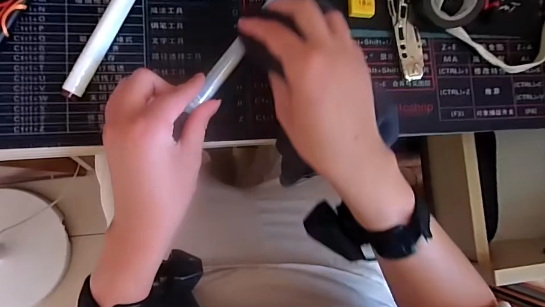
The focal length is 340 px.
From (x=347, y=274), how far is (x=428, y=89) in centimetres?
26.3

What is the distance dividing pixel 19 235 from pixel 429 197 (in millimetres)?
968

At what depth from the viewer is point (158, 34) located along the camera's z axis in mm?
295

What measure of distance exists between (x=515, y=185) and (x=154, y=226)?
0.68 metres

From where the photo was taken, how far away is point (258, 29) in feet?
0.90

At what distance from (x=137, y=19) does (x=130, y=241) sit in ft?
0.62

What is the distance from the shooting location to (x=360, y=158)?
251 millimetres

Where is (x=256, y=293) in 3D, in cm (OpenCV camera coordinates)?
(-2.0, 17.7, 42.9)

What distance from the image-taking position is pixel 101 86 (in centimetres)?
28.1

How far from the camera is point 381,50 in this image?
0.33 m

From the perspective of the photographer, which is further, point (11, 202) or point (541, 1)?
point (11, 202)

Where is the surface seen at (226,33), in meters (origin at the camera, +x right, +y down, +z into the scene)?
(-0.042, -0.108, 0.308)

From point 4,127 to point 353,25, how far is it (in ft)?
1.04

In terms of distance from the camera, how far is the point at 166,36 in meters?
0.30

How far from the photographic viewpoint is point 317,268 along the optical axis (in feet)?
1.51

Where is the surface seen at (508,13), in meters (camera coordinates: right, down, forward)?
(0.240, -0.143, 0.362)

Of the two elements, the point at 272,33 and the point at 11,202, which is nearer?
the point at 272,33

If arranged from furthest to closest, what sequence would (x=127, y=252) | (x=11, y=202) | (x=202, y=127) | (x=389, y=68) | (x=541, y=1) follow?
(x=11, y=202), (x=541, y=1), (x=389, y=68), (x=202, y=127), (x=127, y=252)

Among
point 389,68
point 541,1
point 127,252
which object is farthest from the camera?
point 541,1

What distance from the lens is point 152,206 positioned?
241 mm

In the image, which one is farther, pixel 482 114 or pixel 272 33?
pixel 482 114

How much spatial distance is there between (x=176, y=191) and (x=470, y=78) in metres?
0.31

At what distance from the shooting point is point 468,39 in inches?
13.56
